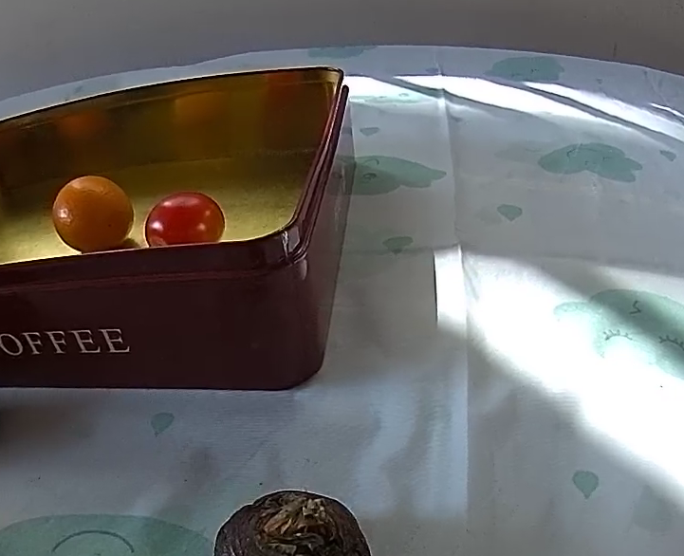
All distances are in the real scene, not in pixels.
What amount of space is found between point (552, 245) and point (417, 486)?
13.1cm

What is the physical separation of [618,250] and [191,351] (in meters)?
0.174

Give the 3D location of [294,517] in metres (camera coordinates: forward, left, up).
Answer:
(0.110, 0.009, -0.048)

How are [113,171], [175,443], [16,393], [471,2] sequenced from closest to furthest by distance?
[175,443]
[16,393]
[113,171]
[471,2]

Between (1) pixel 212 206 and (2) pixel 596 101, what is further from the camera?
(2) pixel 596 101

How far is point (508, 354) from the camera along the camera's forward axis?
17.8 cm

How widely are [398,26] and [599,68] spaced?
23.4cm

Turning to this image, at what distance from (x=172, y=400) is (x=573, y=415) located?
12.0 cm

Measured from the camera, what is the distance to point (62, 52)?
2.164 feet

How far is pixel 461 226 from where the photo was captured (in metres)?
0.243

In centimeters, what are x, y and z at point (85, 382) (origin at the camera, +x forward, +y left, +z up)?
(17.7, 8.4, -3.2)

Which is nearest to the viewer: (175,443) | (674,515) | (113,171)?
(674,515)

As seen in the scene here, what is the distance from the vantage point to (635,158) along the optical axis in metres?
0.306

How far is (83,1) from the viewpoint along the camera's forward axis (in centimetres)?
61.9

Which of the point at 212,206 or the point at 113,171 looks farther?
the point at 113,171

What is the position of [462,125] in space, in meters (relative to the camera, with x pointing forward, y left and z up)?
(0.340, -0.072, 0.094)

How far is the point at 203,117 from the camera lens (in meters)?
0.305

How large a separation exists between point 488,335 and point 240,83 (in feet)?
0.619

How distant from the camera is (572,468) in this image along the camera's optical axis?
0.464 ft

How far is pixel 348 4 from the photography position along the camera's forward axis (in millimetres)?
595

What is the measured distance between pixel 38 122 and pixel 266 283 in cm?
24.2

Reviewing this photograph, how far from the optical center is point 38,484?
0.146 metres

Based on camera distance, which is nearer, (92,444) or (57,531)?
(57,531)
